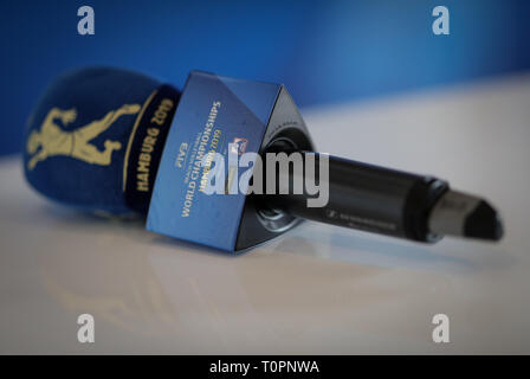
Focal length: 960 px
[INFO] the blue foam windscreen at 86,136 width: 8.3cm.
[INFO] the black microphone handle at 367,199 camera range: 47.6cm.
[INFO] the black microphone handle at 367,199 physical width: 3.2cm.
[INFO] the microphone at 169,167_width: 8.9cm.
